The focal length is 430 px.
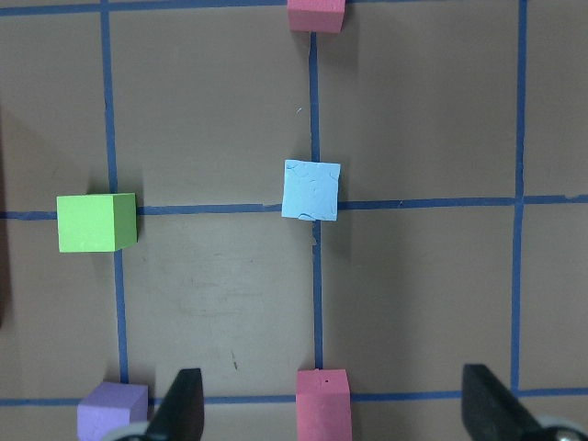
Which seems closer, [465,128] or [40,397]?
[465,128]

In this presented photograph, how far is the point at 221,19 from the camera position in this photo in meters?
0.492

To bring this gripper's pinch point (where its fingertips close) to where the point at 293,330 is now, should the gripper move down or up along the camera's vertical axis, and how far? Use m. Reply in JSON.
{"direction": "down", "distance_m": 0.075}

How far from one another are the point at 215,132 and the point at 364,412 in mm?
387

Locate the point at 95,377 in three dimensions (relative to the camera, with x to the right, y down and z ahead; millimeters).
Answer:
(-250, 193, 529)

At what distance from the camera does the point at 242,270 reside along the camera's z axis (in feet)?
1.693

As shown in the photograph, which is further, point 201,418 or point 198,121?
point 198,121

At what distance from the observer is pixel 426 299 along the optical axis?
0.516m

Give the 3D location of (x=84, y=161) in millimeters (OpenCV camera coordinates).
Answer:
(-251, -73, 507)

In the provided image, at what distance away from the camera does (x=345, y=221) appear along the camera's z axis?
1.672 feet

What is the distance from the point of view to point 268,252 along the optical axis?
51.4 cm

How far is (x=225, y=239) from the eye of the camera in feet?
1.684

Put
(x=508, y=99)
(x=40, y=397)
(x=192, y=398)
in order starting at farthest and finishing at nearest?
1. (x=40, y=397)
2. (x=508, y=99)
3. (x=192, y=398)

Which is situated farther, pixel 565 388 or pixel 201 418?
pixel 565 388

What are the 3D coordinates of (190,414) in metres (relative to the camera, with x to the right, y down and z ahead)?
(-0.032, 0.059, 0.130)

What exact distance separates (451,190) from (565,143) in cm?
14.3

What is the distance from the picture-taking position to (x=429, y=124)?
19.64 inches

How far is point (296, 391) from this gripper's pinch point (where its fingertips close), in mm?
398

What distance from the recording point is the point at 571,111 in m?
0.496

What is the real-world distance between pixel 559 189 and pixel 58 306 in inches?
24.42

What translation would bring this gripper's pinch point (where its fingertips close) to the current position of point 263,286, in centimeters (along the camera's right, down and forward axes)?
(-5.3, 2.0, 35.7)

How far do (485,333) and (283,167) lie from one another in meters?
0.318

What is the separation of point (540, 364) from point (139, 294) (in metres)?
0.499

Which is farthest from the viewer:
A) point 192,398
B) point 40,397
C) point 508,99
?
point 40,397

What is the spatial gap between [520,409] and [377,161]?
410 millimetres

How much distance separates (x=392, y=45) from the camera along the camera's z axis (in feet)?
1.615

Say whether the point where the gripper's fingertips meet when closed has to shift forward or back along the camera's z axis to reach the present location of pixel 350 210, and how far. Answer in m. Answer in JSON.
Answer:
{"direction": "forward", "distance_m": 0.348}
